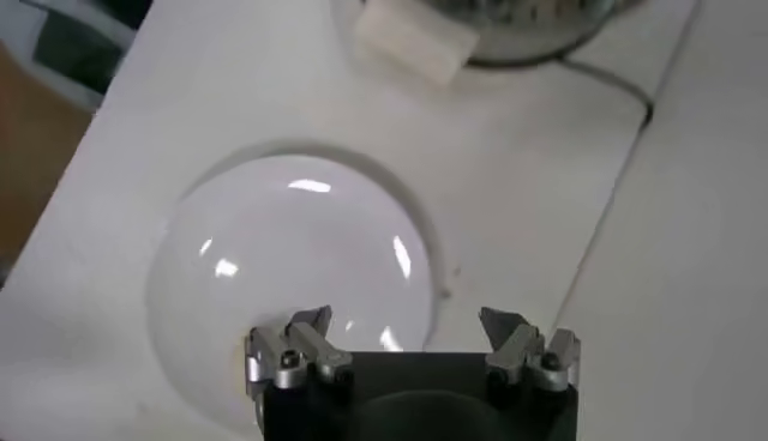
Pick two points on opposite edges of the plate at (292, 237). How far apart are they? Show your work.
Actual span ≈ 30.9 cm
Edges: (154, 347), (408, 217)
Span in the image = √((408 - 154)² + (347 - 217)²) = 285 px
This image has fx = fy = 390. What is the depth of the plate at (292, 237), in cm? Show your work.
Depth = focal length × actual span / span in the image = 390 × 30.9 / 285 = 42.3 cm
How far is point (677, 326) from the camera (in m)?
0.505
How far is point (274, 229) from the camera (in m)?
0.439
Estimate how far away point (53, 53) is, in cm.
82.8
